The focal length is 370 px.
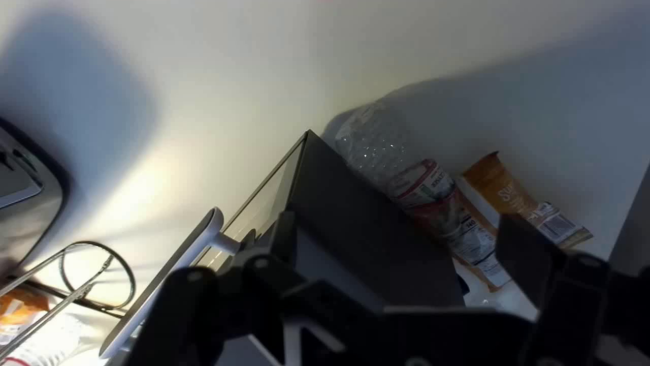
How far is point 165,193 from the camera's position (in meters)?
0.509

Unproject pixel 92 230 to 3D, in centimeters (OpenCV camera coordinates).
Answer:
(-35.0, 6.7, 55.4)

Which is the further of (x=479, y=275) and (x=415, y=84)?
(x=479, y=275)

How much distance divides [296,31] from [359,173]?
0.554 feet

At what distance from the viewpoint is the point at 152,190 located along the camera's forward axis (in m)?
0.511

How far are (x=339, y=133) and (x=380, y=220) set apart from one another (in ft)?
0.376

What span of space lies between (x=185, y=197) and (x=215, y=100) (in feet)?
0.474

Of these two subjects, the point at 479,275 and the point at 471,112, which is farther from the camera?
the point at 479,275

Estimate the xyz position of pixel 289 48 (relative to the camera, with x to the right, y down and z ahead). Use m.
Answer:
(-0.042, -0.150, 0.410)

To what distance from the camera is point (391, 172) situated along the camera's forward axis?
0.428m

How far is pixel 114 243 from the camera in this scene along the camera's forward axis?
558 mm

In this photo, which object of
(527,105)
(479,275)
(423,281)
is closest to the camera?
(423,281)

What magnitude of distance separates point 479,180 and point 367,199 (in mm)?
132

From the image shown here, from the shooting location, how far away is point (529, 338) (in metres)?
0.076

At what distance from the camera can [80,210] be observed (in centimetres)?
54.4

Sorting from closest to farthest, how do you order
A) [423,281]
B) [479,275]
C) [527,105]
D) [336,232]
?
[336,232] → [423,281] → [527,105] → [479,275]

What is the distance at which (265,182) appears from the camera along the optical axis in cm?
46.0

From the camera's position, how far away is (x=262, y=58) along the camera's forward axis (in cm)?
41.8

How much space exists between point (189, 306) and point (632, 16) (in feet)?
1.469

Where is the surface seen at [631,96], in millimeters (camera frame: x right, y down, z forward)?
(303, -88, 372)

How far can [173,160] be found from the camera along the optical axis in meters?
0.488

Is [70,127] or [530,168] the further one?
[70,127]

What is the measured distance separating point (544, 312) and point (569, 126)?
1.243 ft
